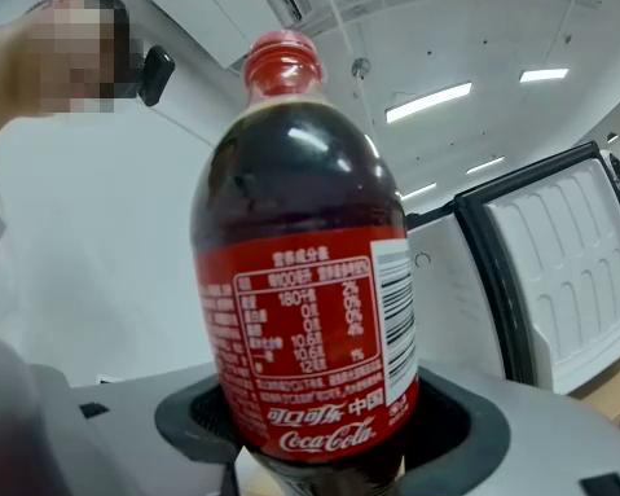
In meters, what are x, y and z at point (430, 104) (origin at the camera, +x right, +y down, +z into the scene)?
(1.424, -1.777, 1.838)

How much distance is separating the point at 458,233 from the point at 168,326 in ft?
2.446

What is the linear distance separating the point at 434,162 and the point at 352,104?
3430 mm

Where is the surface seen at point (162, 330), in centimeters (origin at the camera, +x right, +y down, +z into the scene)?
(-40.2, 21.7, 43.8)

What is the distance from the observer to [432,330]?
494 mm

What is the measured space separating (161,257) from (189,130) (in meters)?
0.765

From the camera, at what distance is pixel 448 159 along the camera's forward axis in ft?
14.526

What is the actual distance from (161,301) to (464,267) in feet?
2.528

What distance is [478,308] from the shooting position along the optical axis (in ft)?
1.065

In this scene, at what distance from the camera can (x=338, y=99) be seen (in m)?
2.399

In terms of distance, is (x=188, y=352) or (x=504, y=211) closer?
(x=504, y=211)

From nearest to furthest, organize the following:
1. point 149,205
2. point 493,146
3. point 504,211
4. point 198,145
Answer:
point 504,211 < point 149,205 < point 198,145 < point 493,146

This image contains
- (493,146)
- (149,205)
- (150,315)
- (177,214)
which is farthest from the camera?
(493,146)

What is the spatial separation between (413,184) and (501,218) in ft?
18.544

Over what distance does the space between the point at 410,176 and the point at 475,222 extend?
5665 mm

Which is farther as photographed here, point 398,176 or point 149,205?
point 398,176

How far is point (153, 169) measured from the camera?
2.012 ft

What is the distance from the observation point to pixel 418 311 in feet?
1.714

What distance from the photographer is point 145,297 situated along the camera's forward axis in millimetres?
438

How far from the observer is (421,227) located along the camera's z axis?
0.366 m

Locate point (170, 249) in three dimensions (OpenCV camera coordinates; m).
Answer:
(-0.459, 0.000, 0.575)

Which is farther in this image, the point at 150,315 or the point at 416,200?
the point at 416,200

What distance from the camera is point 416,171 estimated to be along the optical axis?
4.809 m
